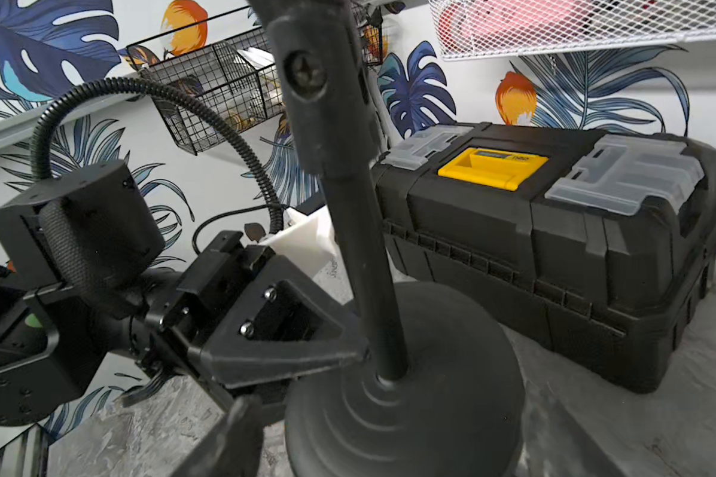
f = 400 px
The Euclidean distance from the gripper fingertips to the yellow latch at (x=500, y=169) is 40.9 centimetres.
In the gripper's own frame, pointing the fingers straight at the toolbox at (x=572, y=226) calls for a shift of 15.5 centimetres to the right and 10.0 centimetres down.
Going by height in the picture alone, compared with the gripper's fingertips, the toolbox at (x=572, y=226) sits higher.
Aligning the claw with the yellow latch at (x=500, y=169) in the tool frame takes 11.9 centimetres to the right and 10.5 centimetres down.
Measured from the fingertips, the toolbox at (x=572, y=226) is 30.9 centimetres away.
